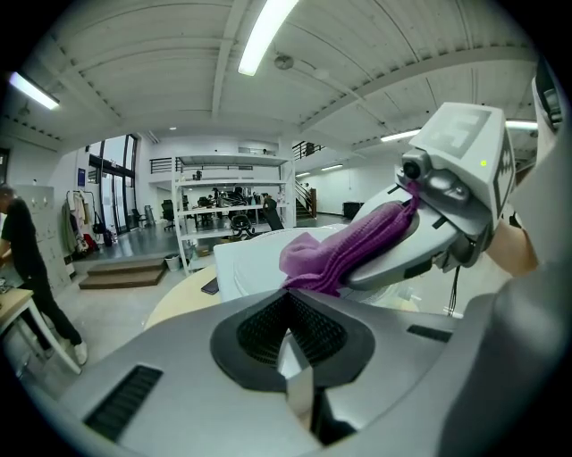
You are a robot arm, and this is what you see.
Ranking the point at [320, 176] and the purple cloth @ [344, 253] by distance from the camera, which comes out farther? The point at [320, 176] lies farther out.
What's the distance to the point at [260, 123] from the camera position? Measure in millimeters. Estimated at 2405 millimeters.
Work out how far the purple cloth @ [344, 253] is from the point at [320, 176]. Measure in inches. 268.5 inches or so.
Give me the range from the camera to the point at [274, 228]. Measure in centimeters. The depth is 176.0 centimeters.
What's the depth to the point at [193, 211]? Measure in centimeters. Approximately 171.7 centimeters.
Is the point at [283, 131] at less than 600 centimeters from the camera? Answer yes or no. yes
